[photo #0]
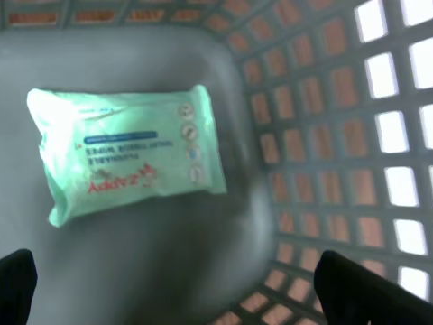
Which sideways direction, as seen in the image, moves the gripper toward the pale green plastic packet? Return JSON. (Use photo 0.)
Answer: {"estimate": "left"}
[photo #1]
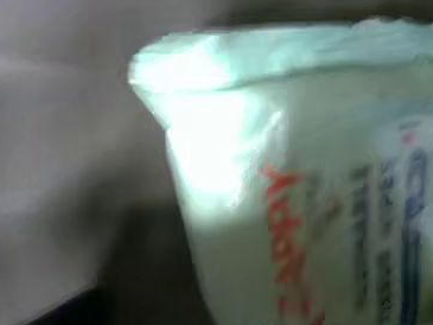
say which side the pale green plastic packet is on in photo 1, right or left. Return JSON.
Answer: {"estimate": "right"}
